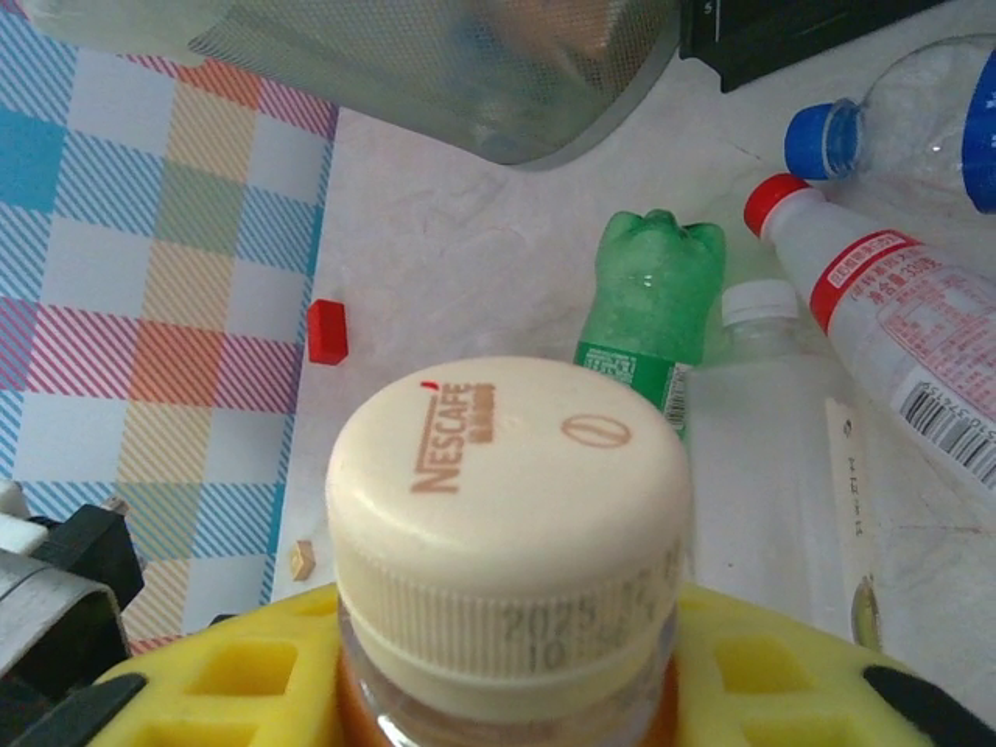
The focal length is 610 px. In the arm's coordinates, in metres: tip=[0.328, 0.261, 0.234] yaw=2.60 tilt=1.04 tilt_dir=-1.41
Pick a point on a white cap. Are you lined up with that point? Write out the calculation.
White cap: pixel (506, 494)
Going straight down, the gripper lands at: (924, 558)
Offset right in the picture ≈ 0.031 m (as if seen from straight overhead; perspective puts the point's pixel left of the landing spot)
Offset up in the picture ≈ 0.014 m
Picture right, in the arm's axes = (cos(yaw), sin(yaw)) = (cos(2.60), sin(2.60)) = (-0.857, 0.516)
Picture up, in the arm's axes = (-sin(yaw), cos(yaw)) = (-0.516, -0.857)
Move = offset right × picture right + offset up × picture up = 0.031 × (-0.857, 0.516) + 0.014 × (-0.516, -0.857) = (-0.034, 0.004) m
Goal = tip + move = (0.328, 0.261) + (-0.034, 0.004) = (0.294, 0.265) m
Length of the move = √((-0.034)² + 0.004²) = 0.034 m
Lined up (within 0.02 m)? 0.034 ≥ 0.02, so no
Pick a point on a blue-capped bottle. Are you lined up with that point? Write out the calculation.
Blue-capped bottle: pixel (918, 139)
Going straight down, the gripper lands at: (924, 558)
Offset right in the picture ≈ 0.034 m
Offset up in the picture ≈ 0.143 m
Picture right, in the arm's axes = (cos(yaw), sin(yaw)) = (cos(2.60), sin(2.60)) = (-0.857, 0.516)
Picture up, in the arm's axes = (-sin(yaw), cos(yaw)) = (-0.516, -0.857)
Move = offset right × picture right + offset up × picture up = 0.034 × (-0.857, 0.516) + 0.143 × (-0.516, -0.857) = (-0.103, -0.105) m
Goal = tip + move = (0.328, 0.261) + (-0.103, -0.105) = (0.225, 0.156) m
Length of the move = √((-0.103)² + (-0.105)²) = 0.147 m
Lined up (within 0.02 m)? 0.147 ≥ 0.02, so no
